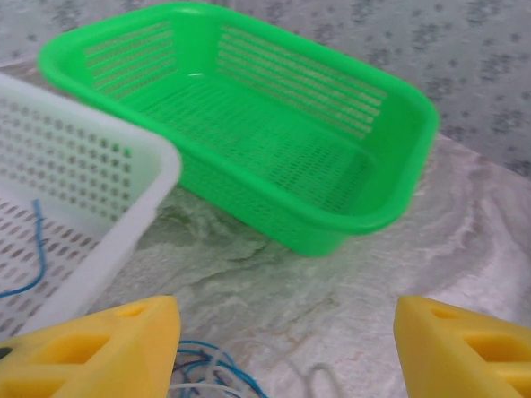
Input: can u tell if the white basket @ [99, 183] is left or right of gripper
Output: left
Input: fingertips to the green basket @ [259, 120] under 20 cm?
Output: No
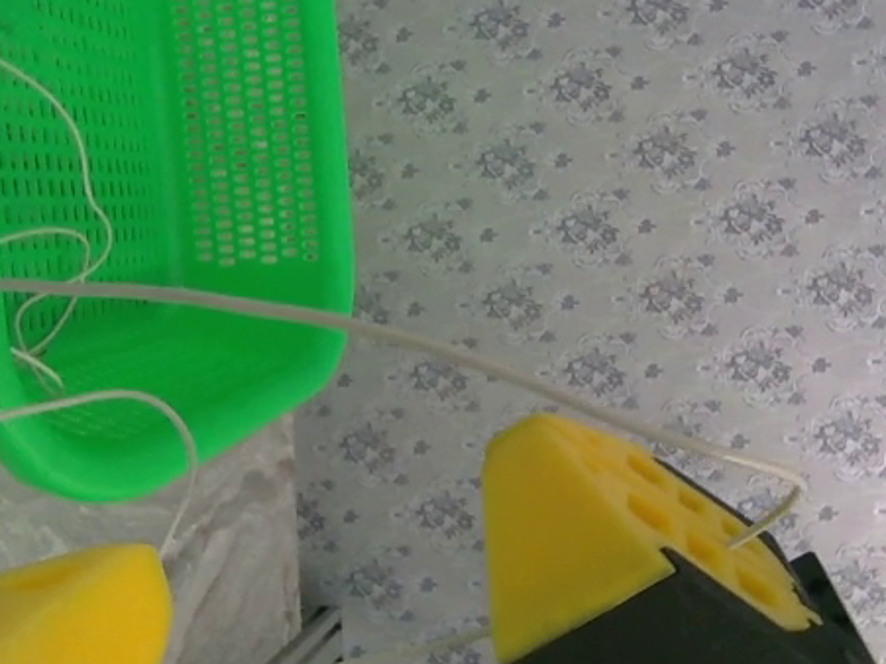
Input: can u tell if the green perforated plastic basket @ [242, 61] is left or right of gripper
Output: left
